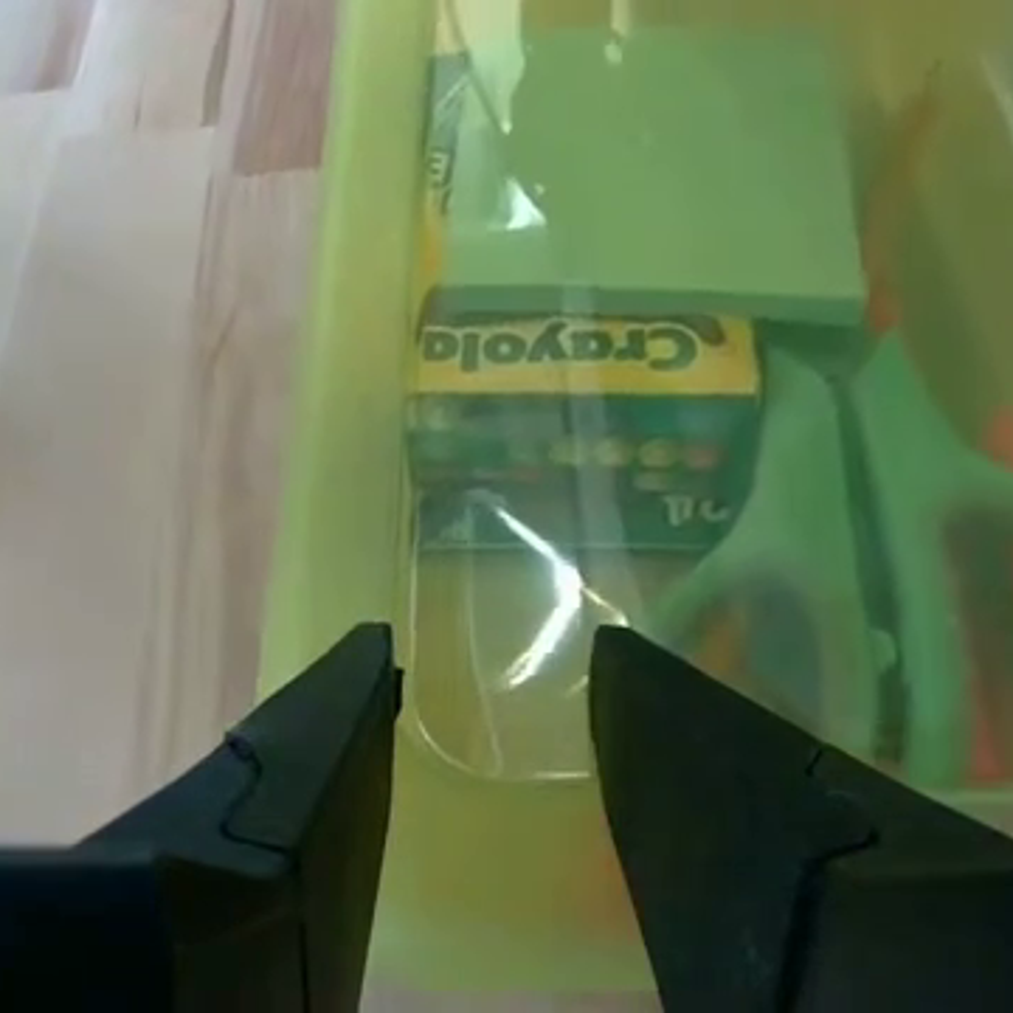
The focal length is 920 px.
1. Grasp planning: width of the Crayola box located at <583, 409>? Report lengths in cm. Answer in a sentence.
For the Crayola box located at <583, 409>, the width is 6.7 centimeters.
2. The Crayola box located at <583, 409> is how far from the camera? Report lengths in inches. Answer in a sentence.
From where the picture was taken, the Crayola box located at <583, 409> is about 7.0 inches away.
